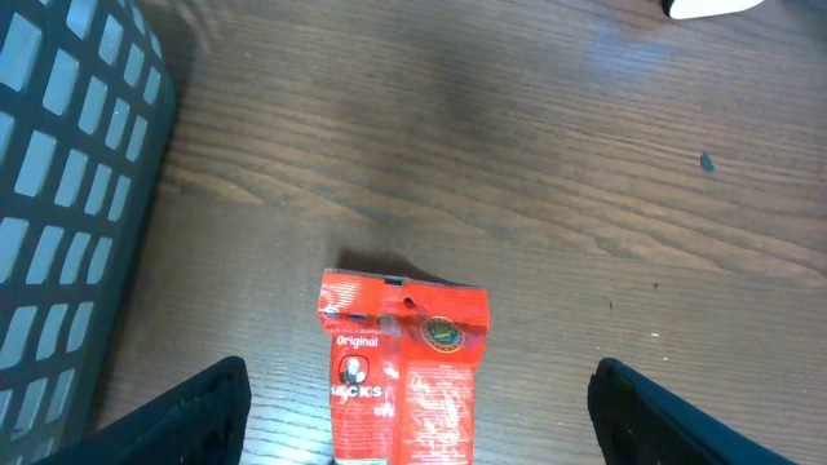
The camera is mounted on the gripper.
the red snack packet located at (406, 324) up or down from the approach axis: down
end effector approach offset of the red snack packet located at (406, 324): 5.3 inches
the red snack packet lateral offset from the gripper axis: left 0.2 inches
